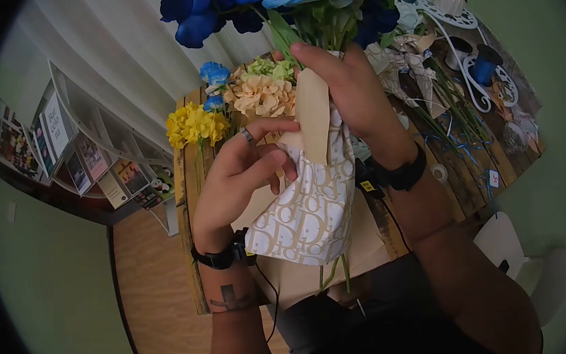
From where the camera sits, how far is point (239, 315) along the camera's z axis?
1.058ft

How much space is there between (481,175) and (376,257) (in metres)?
0.333

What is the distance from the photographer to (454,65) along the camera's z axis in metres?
0.453

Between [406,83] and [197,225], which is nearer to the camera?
[197,225]

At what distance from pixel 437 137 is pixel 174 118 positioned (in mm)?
795

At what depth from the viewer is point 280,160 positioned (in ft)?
0.764

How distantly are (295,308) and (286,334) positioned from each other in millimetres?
98

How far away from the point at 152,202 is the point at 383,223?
1.365 meters

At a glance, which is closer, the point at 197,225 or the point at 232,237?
the point at 197,225

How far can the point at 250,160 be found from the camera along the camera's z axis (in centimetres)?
26.6

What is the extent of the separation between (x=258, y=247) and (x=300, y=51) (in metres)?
0.241

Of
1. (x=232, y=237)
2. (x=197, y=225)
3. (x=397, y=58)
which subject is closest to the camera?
(x=197, y=225)

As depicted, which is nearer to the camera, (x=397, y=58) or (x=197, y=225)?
(x=197, y=225)

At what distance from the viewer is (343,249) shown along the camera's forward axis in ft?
0.932

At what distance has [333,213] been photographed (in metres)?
0.235

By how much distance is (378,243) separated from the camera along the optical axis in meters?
0.391

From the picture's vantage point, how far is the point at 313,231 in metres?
0.252

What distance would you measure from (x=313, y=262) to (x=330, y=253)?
0.088 ft

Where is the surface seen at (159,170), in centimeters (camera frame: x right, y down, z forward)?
(-74.2, -3.7, 111.3)

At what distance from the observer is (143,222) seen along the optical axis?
4.903ft

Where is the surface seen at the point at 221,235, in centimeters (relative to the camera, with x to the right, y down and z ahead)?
(-8.2, 7.7, 26.3)

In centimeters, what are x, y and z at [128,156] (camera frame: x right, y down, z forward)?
(-77.0, -9.6, 84.2)

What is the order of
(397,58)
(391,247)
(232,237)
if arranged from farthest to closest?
(397,58) > (391,247) > (232,237)
